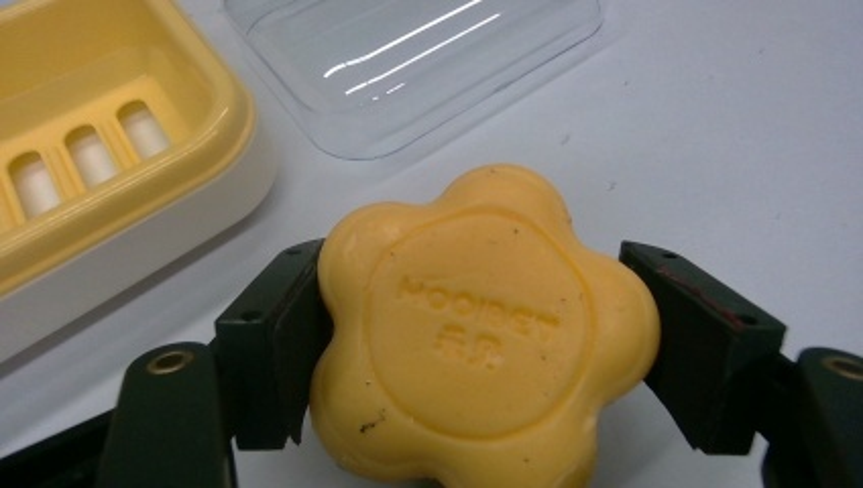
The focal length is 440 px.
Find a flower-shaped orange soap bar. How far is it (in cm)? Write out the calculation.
Position in the image: (479, 326)
Opposite edges: (335, 317), (658, 336)
Size in pixels = sqrt((658 - 335)^2 + (336 - 317)^2) = 324 px
Actual size ≈ 5.3 cm
Depth = focal length * actual size / size in pixels = 440 * 5.3 / 324 = 7.2 cm
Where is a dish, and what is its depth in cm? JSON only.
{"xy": [90, 153], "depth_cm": 14.2}
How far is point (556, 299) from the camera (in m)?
0.068
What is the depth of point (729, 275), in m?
0.121
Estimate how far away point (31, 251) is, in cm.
9.4
